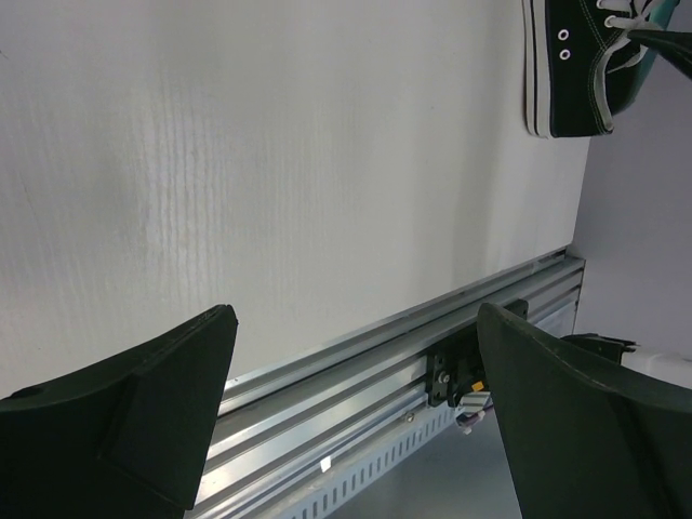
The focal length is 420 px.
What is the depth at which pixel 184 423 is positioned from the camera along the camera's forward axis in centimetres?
10.7

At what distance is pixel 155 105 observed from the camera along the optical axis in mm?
202

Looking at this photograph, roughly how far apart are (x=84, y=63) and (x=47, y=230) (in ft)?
0.245

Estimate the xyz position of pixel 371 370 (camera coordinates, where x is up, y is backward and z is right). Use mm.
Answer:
(-96, -367, 17)

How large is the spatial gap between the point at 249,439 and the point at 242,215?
157 millimetres

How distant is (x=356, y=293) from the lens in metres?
0.331

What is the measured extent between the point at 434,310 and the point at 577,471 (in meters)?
0.343

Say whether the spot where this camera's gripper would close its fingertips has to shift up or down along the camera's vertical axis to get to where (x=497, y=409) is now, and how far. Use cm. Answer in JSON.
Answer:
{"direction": "down", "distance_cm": 2.6}

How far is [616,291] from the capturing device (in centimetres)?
66.0

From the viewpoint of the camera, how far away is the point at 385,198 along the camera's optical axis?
328mm

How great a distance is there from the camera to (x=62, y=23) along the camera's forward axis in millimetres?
172

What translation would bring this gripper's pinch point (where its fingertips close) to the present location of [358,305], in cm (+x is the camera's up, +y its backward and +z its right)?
(-1.7, -18.7, 0.5)

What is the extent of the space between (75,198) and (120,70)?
6.1 centimetres

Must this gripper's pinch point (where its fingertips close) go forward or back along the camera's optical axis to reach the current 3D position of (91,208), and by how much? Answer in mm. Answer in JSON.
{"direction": "forward", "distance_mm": 45}

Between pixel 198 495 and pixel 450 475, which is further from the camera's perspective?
pixel 450 475

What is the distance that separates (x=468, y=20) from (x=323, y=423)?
352 millimetres

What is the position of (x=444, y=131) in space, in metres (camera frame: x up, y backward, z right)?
(0.110, -0.359, 0.079)

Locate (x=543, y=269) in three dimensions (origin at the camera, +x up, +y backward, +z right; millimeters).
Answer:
(-14, -618, 282)

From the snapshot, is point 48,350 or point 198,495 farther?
point 198,495

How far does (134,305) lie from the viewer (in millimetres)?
218

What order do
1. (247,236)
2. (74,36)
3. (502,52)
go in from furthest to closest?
1. (502,52)
2. (247,236)
3. (74,36)

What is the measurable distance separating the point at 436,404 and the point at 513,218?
0.224 meters

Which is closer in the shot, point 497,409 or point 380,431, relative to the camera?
point 497,409

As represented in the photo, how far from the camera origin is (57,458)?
0.206 ft

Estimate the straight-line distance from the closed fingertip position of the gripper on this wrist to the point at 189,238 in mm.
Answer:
124

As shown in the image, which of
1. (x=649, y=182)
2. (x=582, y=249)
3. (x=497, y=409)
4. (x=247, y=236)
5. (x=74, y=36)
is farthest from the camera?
(x=582, y=249)

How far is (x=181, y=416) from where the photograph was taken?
105 millimetres
